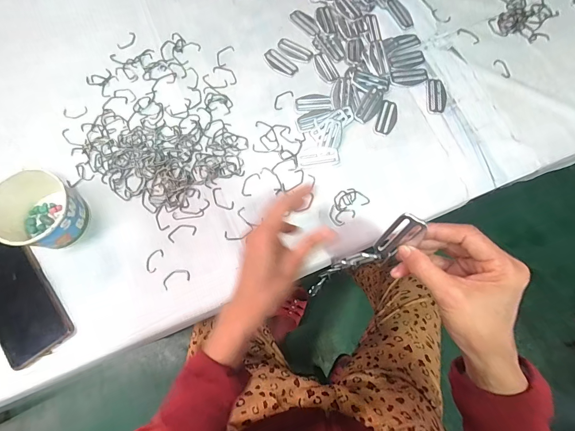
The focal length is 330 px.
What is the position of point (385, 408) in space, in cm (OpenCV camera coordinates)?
(13.4, 26.8, 47.0)

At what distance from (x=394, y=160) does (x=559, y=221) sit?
124.3cm

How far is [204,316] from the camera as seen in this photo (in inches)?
16.68

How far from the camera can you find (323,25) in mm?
543

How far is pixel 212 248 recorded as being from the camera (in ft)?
1.455

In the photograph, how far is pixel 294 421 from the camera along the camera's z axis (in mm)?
428

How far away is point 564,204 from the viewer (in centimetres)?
135.0

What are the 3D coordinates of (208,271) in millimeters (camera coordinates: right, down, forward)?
(-107, 76, 434)

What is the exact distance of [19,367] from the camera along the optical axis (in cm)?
37.9

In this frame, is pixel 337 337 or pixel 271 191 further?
pixel 337 337

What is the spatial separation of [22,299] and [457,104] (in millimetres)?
675

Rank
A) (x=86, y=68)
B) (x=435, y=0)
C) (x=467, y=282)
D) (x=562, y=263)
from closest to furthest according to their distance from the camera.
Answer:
(x=467, y=282)
(x=86, y=68)
(x=435, y=0)
(x=562, y=263)

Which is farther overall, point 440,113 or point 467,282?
point 440,113

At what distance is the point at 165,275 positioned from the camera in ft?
1.407

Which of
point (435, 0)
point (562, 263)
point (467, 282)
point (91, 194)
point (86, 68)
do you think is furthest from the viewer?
point (562, 263)

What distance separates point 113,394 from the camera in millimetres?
1090

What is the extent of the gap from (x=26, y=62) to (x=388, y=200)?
59.4 cm

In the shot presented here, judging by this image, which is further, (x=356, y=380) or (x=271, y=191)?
(x=356, y=380)

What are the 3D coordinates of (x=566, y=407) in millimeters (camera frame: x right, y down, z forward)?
(1014, 703, 1284)

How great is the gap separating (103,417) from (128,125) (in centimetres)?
109.7

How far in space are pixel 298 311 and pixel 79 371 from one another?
2.737 ft

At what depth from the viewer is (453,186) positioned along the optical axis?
49.3 cm

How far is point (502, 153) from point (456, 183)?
0.288 ft
